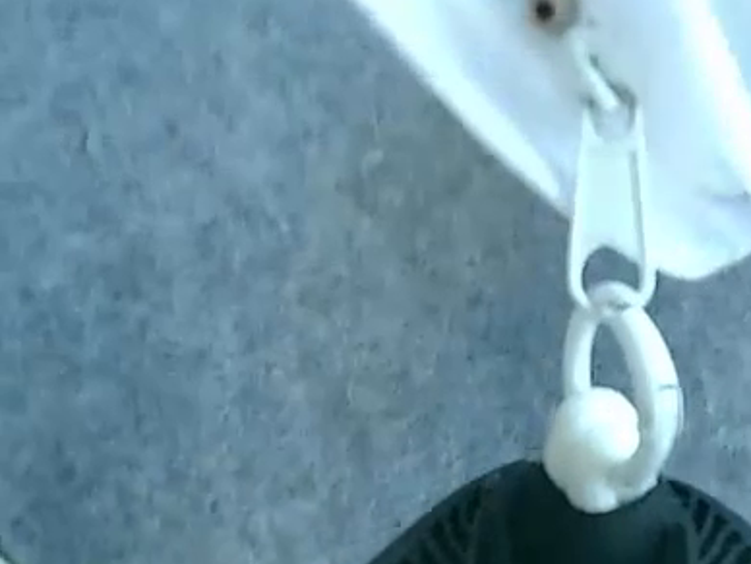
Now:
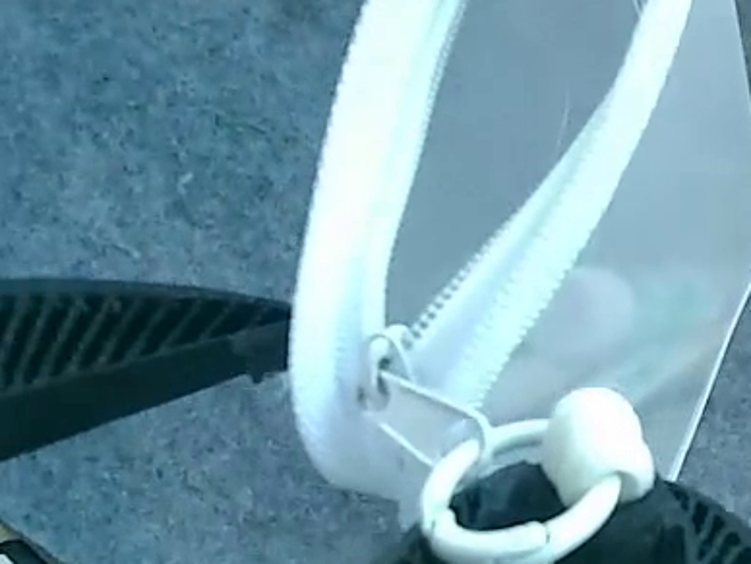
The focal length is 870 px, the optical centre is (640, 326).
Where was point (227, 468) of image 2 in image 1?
[305, 525]
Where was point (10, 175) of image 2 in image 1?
[164, 105]
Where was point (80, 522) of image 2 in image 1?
[82, 547]
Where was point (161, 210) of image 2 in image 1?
[329, 184]
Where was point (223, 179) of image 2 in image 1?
[414, 167]
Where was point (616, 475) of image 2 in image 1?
moved
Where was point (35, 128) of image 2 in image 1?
[213, 65]
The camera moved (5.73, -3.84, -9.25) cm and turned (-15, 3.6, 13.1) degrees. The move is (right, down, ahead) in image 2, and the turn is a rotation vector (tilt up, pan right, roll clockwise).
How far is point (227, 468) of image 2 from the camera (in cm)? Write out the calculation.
Match in image 1: (305, 525)
Lens distortion: small
Corrected for the turn = (305, 525) rotated by (15, -3.6, -13.1) degrees = (282, 373)
Parallax in y = 373 - 468 = -95 px
Pixels from centre = 373 - 326 = 47 px
Depth = (focal length × move down - pixels from centre × move ahead) / parallax = (870 × (-3.84) - 47 × (-9.25)) / (-95) = (-3340.8 - (-434.75)) / (-95) = -2906.05 / (-95) = 30.6 cm
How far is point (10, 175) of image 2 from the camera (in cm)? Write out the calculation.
Match in image 1: (164, 105)
Lens distortion: small
Corrected for the turn = (164, 105) rotated by (15, -3.6, -13.1) degrees = (-30, -31)
Parallax in y = -31 - 175 = -206 px
Pixels from centre = -31 - 326 = -357 px
Depth = (focal length × move down - pixels from centre × move ahead) / parallax = (870 × (-3.84) - (-357) × (-9.25)) / (-206) = (-3340.8 - 3302.25) / (-206) = -6643.05 / (-206) = 32.2 cm
